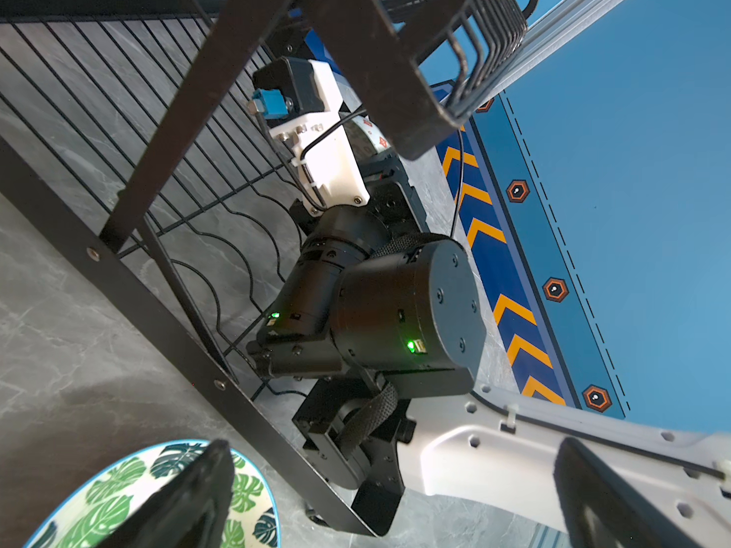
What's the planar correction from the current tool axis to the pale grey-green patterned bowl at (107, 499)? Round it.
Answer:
Left by 0.15 m / down by 0.09 m
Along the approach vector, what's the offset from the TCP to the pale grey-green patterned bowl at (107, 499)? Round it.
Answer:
0.04 m
